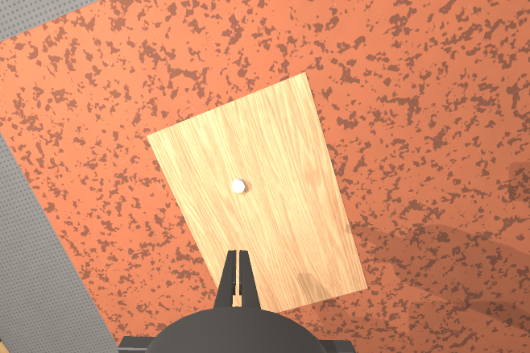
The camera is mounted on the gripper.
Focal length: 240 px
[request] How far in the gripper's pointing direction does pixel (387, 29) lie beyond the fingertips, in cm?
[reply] It's 16.6 centimetres.
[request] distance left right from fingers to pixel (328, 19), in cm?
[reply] It's 10.5 centimetres right.
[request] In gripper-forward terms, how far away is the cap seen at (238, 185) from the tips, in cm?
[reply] 15.2 centimetres in the pointing direction.
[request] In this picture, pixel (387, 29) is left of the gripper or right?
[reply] Should be right.
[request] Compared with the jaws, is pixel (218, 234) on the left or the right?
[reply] Left, that's it.
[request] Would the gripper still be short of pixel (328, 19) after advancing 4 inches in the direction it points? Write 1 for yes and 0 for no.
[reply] 1
